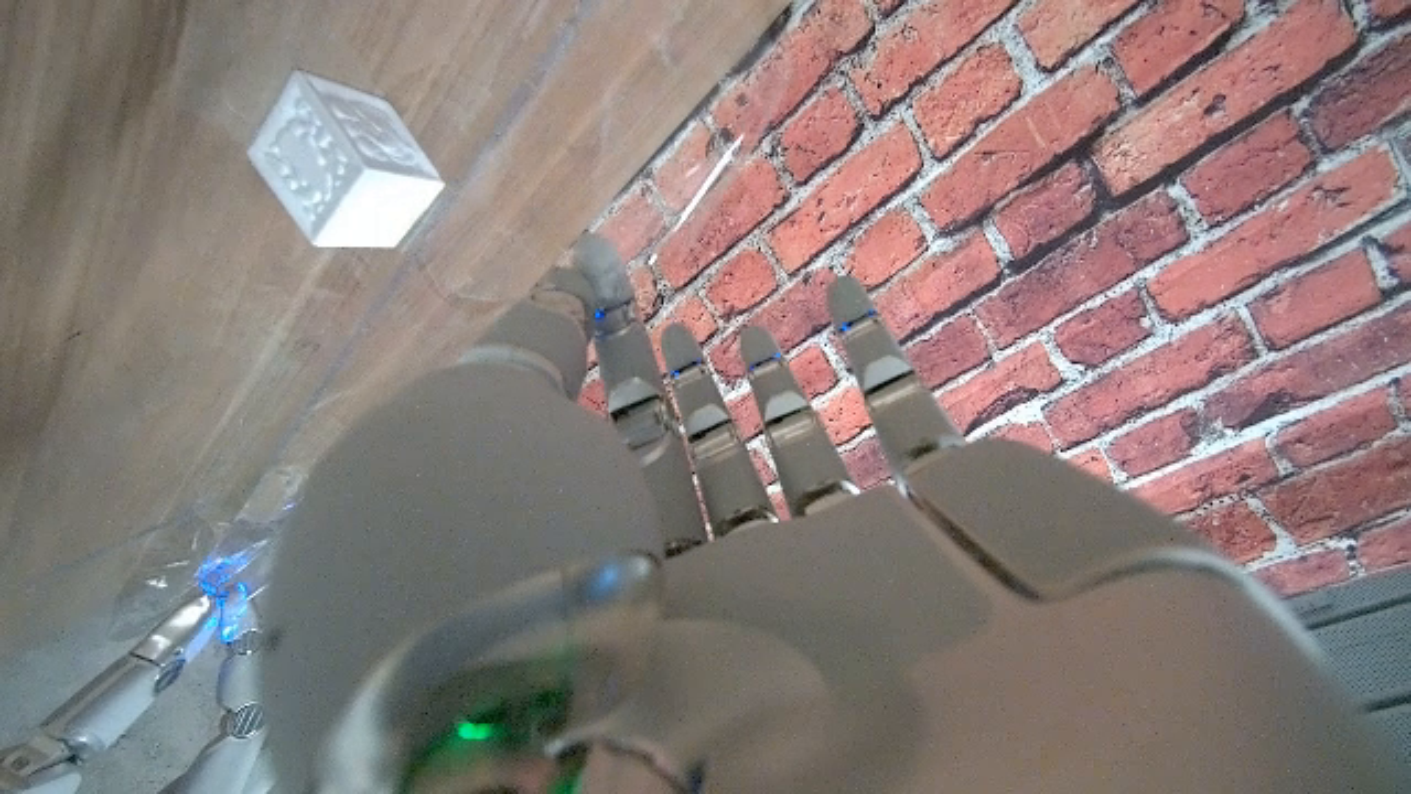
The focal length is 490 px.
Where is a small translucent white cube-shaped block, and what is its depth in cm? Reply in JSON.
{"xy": [340, 162], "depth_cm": 23.6}
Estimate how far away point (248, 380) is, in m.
0.416
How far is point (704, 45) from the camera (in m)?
0.460
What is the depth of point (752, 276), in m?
0.604
